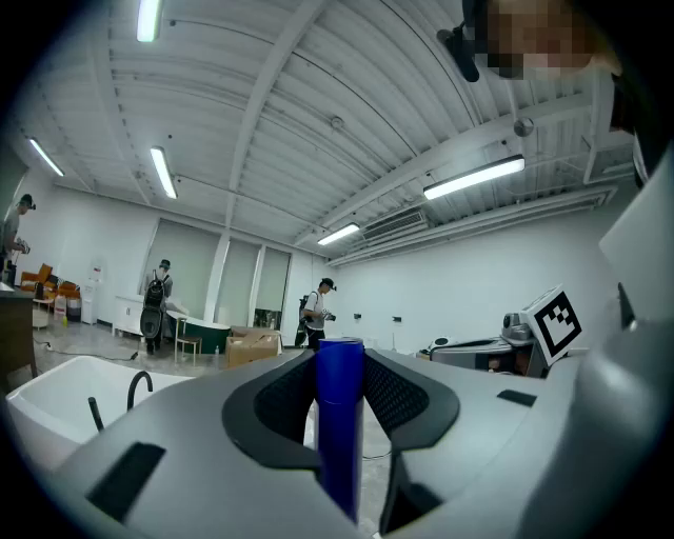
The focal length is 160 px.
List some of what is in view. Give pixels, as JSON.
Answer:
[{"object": "bathtub", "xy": [58, 393]}, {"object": "blue bottle", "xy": [341, 443]}]

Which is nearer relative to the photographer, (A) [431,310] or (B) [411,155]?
(B) [411,155]

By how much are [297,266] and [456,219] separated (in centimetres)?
387.7

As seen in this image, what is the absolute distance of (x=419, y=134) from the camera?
1.242 meters

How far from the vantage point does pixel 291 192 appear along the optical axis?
7.829 feet

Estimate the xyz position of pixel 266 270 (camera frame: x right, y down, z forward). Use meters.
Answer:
(-1.793, -0.001, 3.918)

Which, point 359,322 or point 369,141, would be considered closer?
point 369,141

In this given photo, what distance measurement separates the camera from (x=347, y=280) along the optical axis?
451.4 cm

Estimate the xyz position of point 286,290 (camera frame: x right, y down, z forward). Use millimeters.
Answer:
(-1295, 525, 4049)

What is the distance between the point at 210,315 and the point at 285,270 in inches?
85.77

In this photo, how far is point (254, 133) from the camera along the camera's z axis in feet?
4.388

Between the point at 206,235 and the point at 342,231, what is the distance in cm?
314.4

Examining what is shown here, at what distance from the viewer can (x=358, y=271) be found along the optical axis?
4.218 meters

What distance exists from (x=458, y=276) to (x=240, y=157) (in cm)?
361.8

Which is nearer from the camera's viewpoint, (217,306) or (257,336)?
(257,336)

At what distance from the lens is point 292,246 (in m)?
4.313

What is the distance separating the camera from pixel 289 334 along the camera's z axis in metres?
3.876

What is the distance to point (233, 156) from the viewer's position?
162.5 centimetres
